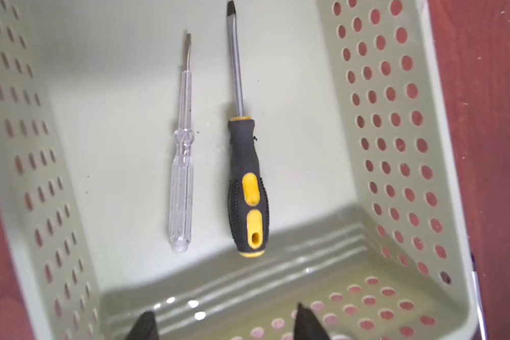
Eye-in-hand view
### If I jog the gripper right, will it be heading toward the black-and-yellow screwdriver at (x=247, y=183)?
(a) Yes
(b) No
(a) Yes

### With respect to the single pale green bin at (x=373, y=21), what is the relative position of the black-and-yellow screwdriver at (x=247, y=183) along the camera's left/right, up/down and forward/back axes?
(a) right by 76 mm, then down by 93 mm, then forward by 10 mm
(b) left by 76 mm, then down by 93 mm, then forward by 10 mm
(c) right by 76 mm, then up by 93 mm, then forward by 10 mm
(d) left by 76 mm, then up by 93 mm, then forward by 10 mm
(b) left by 76 mm, then down by 93 mm, then forward by 10 mm

